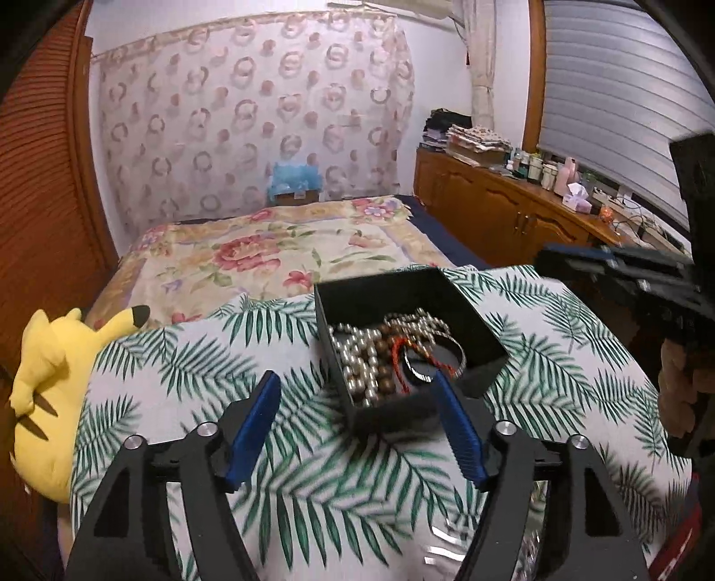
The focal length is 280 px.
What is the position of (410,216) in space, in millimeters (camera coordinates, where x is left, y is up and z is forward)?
(-262, 426, 1279)

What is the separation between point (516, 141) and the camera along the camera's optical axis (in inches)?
57.17

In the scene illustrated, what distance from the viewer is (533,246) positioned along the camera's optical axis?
3.871ft

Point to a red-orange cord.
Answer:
(396,353)

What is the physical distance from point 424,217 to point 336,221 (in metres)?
0.437

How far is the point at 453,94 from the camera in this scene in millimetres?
1654

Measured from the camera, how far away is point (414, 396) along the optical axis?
166mm

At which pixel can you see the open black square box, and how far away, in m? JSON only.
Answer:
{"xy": [409, 335], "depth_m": 0.254}

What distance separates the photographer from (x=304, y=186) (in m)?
1.771

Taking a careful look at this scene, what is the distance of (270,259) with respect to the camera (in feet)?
3.087

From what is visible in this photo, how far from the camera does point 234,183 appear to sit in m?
1.680

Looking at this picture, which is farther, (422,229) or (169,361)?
(422,229)

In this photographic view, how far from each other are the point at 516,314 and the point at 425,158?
1987 millimetres

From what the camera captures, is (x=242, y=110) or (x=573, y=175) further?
(x=242, y=110)

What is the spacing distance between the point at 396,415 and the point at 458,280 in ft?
0.786

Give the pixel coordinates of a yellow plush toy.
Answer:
(49, 385)

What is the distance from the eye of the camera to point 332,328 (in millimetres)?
269

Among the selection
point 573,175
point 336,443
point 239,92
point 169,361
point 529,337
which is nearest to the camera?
point 336,443

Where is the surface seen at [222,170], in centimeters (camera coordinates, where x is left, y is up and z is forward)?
(93.7, 93.3, 158.7)

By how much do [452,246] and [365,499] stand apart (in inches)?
41.61
